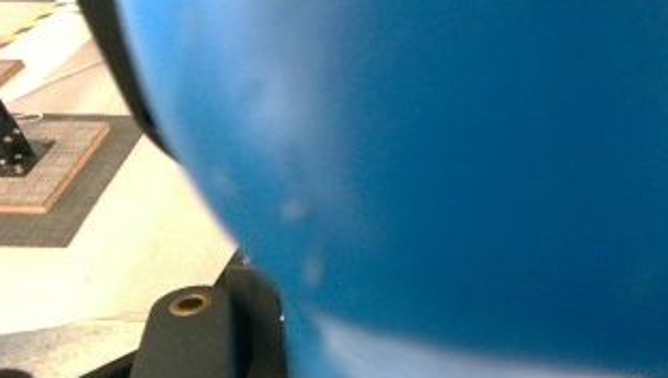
The spot at <65, 11> is farther from the camera than the spot at <90, 310> by 1.46 metres.
From where the picture was taken, the spot at <69, 233> is about 1.28 metres away.
The direct distance between the spot at <65, 11> and the spot at <69, 233> works out to 1.78 metres.
Measured from the camera, the closer of the spot at <80, 92> and the spot at <9, 16> is the spot at <80, 92>.
In this image, the spot at <50, 95> is behind the spot at <9, 312> by roughly 0.77 metres.
In the real scene, the spot at <50, 95> and the spot at <9, 312> are separated by 1.06 metres, point to point.
